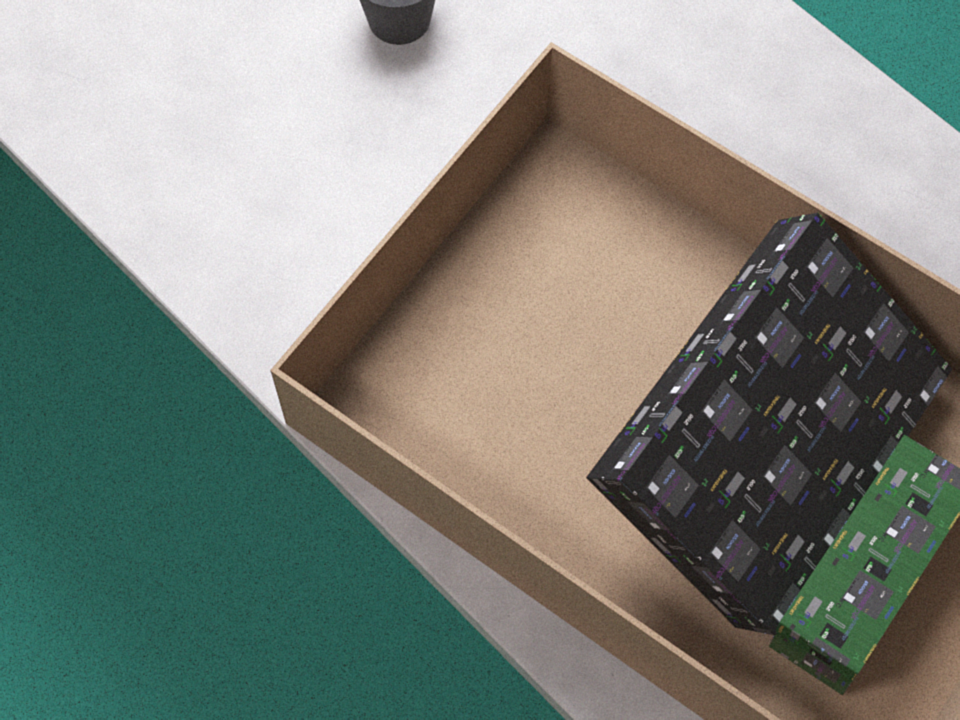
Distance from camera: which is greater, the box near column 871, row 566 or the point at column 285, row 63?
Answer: The point at column 285, row 63 is the more distant one.
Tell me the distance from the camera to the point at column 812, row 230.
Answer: The camera is 4.3 feet from the point at column 812, row 230.
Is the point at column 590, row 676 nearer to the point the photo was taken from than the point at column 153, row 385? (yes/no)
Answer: yes
